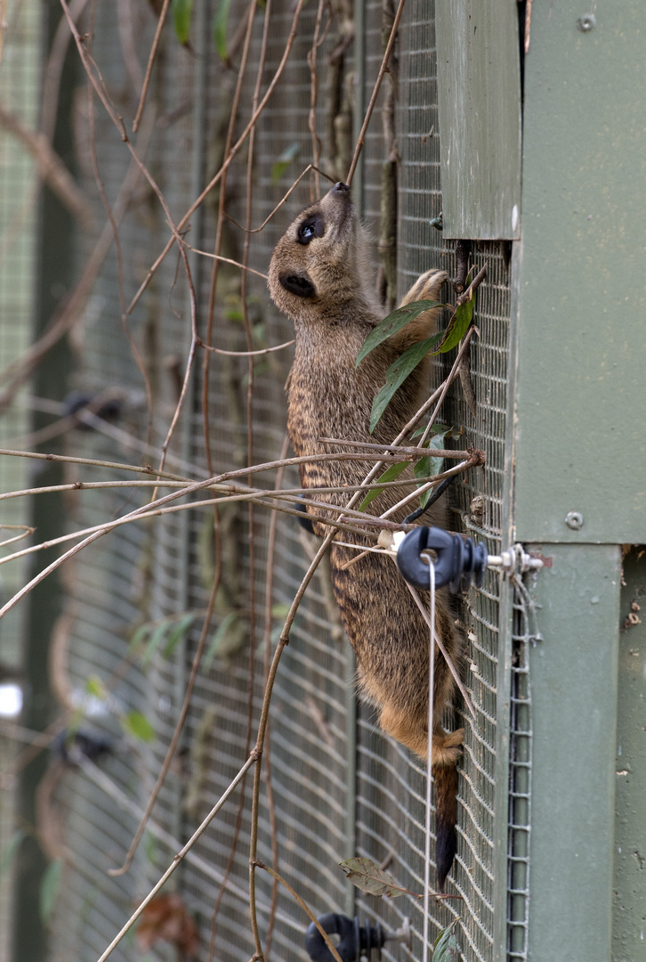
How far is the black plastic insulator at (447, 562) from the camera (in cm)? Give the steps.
Opposite edges: (396, 559), (487, 559)
Physical span: about 4.6 cm
Span in pixels = 487 - 396 = 91 px
Focal length: about 10200 px
Distance = focal length * physical span / span in pixels = 10200 * 4.6 / 91 = 515.6 cm
